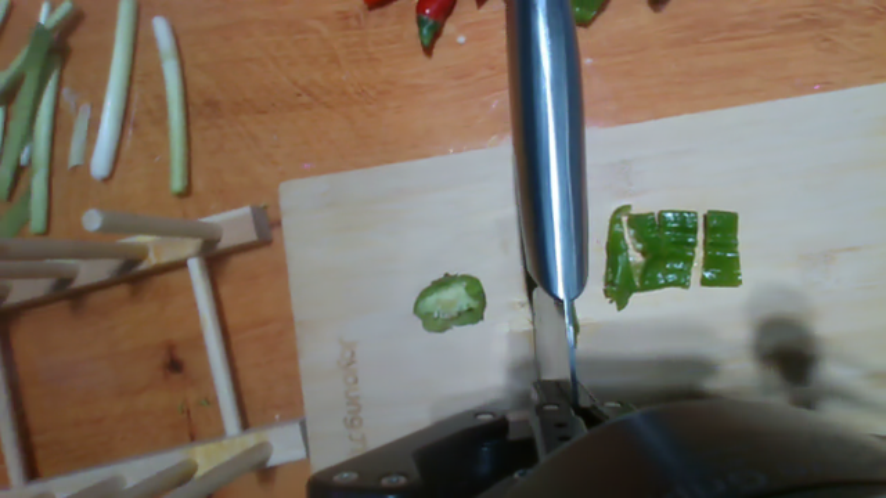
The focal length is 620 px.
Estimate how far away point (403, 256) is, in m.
0.318
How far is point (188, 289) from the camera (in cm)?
35.1
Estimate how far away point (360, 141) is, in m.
0.341
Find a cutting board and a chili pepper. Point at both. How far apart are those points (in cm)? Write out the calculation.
Cutting board: at (392, 226), depth ≈ 31.9 cm
Chili pepper: at (721, 267), depth ≈ 29.5 cm
Offset across the image ≈ 15.9 cm
Depth offset = 31.9 - 29.5 = 2.4 cm
Total distance = √(offset across the image² + depth offset²) = √(15.9² + 2.4²) = 16.1 cm
